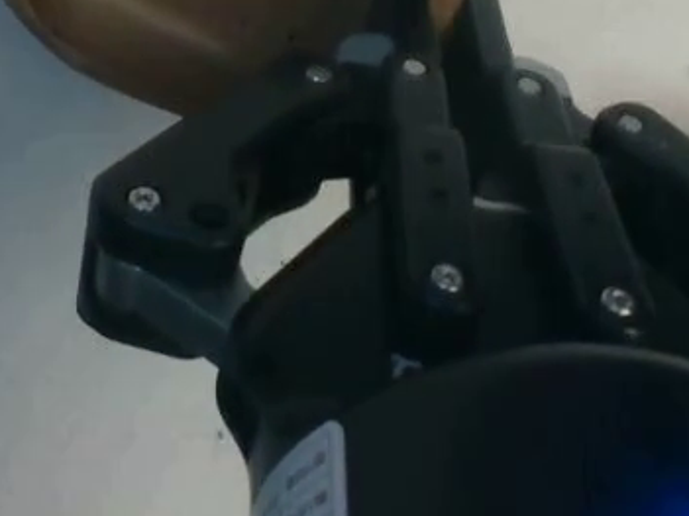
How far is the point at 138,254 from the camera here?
0.148 meters

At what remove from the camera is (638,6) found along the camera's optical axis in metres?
0.325

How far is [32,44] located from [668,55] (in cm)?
17.4

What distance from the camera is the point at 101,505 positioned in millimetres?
362

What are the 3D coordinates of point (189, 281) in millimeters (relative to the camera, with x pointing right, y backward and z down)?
(-20, -150, 3)

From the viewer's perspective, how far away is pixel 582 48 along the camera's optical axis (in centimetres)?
32.6

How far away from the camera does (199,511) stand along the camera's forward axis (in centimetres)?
37.7

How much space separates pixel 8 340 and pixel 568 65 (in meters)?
0.169

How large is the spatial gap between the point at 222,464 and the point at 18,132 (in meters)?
0.131

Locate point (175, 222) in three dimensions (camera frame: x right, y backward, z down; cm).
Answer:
(-2.1, -14.7, -0.4)

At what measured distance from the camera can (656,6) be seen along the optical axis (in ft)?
1.070

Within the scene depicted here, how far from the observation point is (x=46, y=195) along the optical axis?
11.86 inches

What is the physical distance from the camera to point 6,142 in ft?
0.951

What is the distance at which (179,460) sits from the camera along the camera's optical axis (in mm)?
363

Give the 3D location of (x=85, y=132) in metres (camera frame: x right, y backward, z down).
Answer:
(-0.065, -0.295, -0.032)

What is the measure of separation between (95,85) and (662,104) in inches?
6.35

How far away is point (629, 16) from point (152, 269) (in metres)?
0.213
